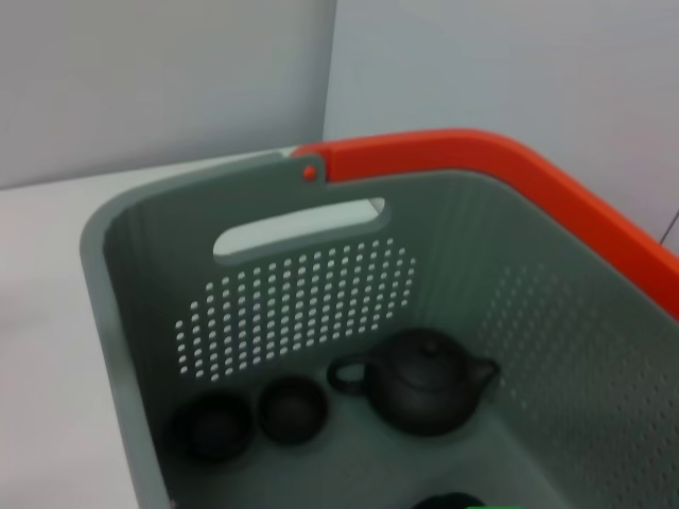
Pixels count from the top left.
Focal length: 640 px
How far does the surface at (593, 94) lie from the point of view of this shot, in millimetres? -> Approximately 403 millimetres.
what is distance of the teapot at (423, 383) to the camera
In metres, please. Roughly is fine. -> About 0.43 metres.
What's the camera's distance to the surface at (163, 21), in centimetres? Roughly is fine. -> Close to 54 centimetres.
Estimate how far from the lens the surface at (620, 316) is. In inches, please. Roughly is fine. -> The surface at (620, 316) sits about 14 inches away.
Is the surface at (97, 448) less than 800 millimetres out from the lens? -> yes
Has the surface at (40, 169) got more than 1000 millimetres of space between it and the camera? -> no
